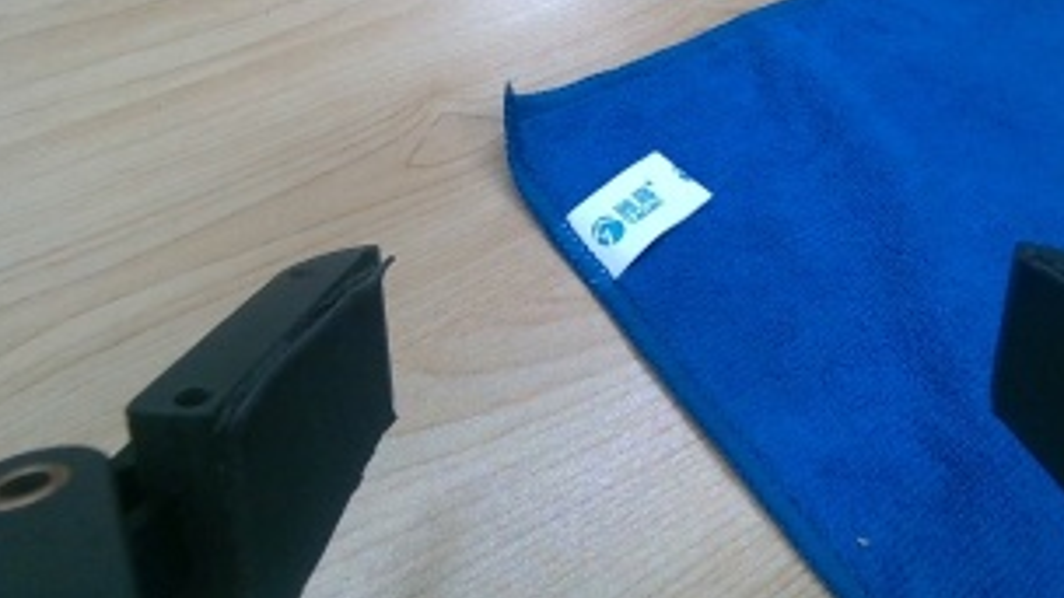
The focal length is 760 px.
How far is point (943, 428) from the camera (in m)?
0.172
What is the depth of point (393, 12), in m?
0.223
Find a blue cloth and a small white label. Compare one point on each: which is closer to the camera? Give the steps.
Blue cloth: at (1044, 85), depth ≈ 24.6 cm
Small white label: at (638, 208), depth ≈ 19.4 cm
Compare the depths: 19.4 < 24.6
Closer: small white label
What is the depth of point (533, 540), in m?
0.149
